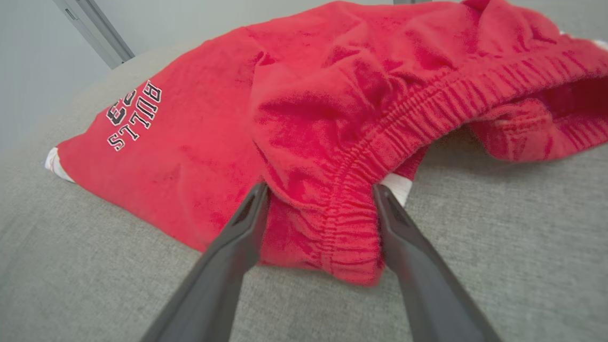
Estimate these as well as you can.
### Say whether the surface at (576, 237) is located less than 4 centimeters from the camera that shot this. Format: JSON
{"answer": false}

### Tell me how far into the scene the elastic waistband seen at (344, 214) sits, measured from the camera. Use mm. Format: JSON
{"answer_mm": 99}

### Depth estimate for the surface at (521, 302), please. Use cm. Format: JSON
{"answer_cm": 8.4}

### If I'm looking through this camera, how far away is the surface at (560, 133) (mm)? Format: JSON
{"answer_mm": 104}

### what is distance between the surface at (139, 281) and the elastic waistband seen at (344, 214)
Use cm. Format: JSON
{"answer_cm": 11.9}

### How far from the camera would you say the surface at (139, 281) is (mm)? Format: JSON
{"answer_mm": 141}

